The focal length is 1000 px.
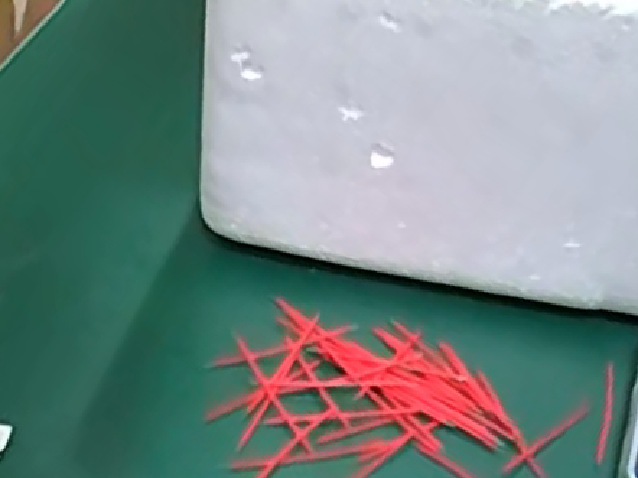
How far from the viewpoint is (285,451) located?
0.906ft

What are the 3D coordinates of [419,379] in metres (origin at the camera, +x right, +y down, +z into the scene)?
(0.030, 0.042, 0.303)

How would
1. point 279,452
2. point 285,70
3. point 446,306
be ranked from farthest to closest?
point 446,306 → point 285,70 → point 279,452

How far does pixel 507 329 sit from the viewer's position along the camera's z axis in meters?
0.34

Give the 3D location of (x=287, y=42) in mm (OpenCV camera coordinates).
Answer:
(-9, -58, 300)

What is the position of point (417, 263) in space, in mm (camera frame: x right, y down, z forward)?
(33, 8, 333)

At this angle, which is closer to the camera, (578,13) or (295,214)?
(578,13)

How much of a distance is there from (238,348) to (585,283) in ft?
0.38

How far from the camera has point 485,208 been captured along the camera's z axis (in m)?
0.32

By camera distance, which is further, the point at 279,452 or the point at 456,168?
the point at 456,168

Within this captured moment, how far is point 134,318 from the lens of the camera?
320 millimetres

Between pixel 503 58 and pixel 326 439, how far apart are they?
12.0cm

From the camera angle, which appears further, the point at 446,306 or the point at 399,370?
the point at 446,306

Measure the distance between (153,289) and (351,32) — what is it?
0.11 meters

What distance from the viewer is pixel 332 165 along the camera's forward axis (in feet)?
1.04

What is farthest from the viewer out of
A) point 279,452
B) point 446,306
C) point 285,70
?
point 446,306

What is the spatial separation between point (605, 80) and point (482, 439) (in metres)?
0.11

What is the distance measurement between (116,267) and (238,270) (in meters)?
0.04

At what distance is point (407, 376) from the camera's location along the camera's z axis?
0.30 metres

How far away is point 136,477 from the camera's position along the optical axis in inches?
10.34

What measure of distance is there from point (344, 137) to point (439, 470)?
10.5 cm

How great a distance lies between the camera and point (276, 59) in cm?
30.2

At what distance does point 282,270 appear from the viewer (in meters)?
0.35
